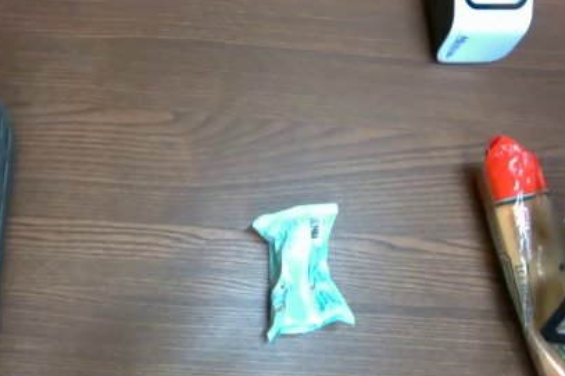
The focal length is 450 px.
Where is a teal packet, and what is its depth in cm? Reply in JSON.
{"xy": [310, 305], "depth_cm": 42.4}
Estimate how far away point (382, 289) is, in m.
0.459
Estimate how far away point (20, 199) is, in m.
0.439
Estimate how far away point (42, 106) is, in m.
0.462
